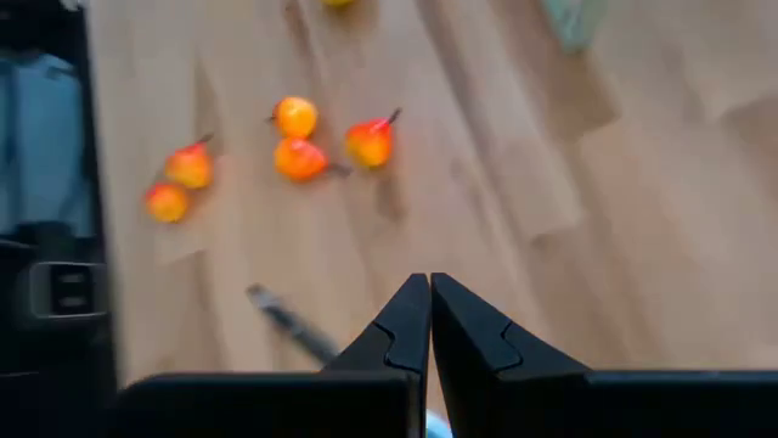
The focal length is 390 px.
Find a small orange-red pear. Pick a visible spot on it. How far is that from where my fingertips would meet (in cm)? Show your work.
Where the fingertips would meet: pixel (434, 286), depth ≈ 10.9 cm
Small orange-red pear: pixel (368, 135), depth ≈ 25.3 cm
Ahead = object depth - fingertip depth = 25.3 - 10.9 = 14.4 cm
Right of the fingertips ≈ -2.8 cm
Down from the fingertips ≈ -7.2 cm
Straight-line distance = √(ahead² + right² + down²) = √(14.4² + (-2.8)² + (-7.2)²) = 16.3 cm
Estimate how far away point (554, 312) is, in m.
0.226
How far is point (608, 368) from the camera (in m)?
0.213
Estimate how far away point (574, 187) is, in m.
0.235
